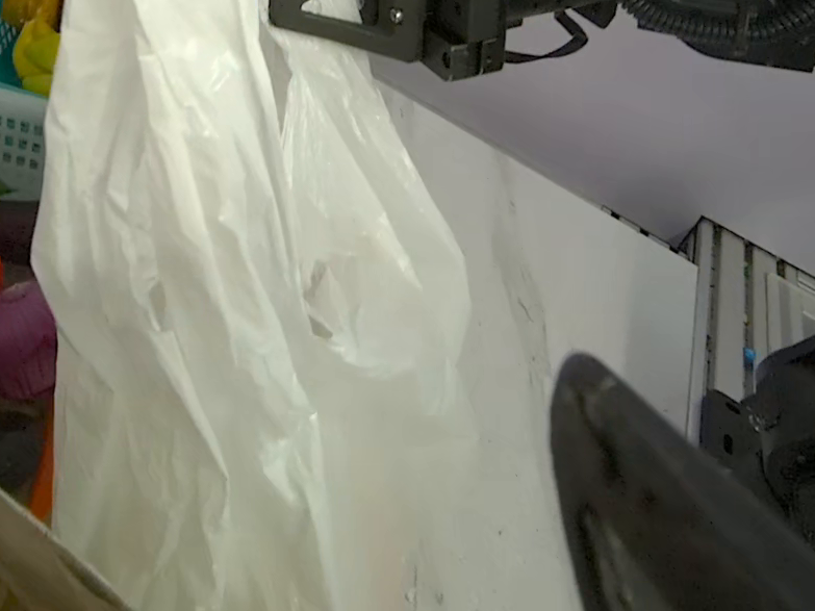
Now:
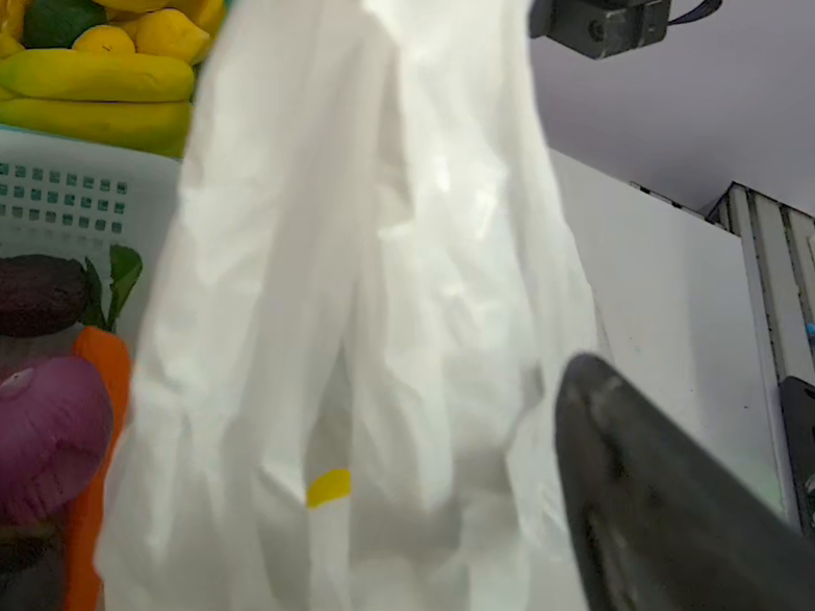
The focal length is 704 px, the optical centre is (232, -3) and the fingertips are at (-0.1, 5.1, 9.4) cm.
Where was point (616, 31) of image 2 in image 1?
[461, 61]
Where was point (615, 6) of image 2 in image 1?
[459, 42]
